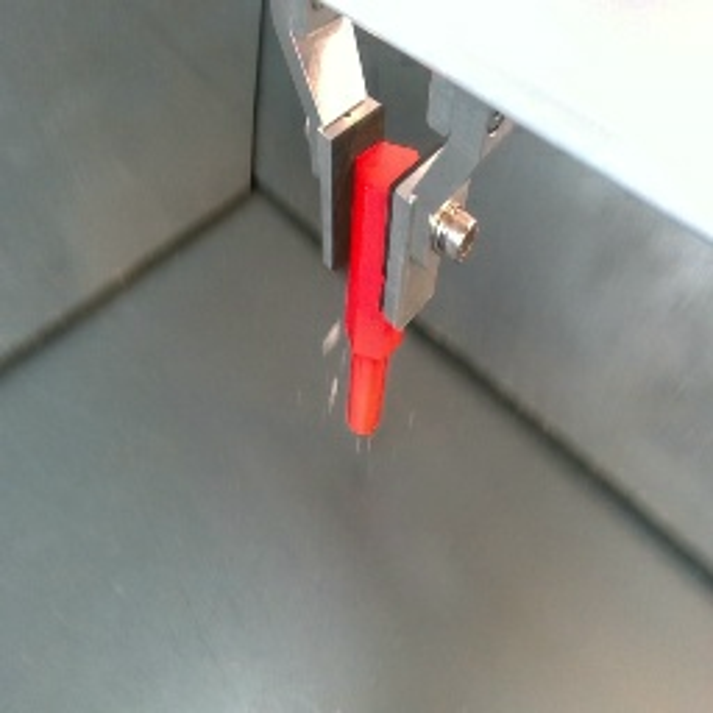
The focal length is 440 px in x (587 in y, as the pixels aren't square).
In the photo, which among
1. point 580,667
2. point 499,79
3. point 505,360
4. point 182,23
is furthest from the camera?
point 182,23

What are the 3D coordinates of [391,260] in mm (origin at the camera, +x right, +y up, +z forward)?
(12, 21, 122)

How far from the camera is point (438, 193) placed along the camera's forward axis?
0.355 feet

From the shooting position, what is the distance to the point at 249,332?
0.856ft

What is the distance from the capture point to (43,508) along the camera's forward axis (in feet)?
0.669

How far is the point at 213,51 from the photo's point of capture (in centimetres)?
30.5

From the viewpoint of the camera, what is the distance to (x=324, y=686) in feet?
0.559

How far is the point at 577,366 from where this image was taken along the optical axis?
0.215 m

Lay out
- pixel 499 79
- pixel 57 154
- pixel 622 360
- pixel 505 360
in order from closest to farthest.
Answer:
1. pixel 499 79
2. pixel 622 360
3. pixel 505 360
4. pixel 57 154

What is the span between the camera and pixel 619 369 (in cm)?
20.7

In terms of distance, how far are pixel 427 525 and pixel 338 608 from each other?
0.165 feet

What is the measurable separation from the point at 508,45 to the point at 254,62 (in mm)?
302

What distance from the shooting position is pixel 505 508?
0.208 meters

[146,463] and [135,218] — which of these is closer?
[146,463]

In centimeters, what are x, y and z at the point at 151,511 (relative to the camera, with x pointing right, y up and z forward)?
(-9.3, -5.4, 20.5)

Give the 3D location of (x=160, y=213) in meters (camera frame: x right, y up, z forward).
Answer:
(-0.124, 0.072, 0.285)

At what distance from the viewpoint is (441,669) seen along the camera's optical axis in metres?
0.174

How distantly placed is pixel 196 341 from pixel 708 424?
0.848 ft

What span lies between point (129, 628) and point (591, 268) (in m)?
0.244

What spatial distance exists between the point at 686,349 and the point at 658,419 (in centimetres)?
2.6

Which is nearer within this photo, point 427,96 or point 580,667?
point 580,667

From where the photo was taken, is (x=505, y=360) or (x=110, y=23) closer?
(x=505, y=360)

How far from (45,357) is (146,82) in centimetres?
14.4
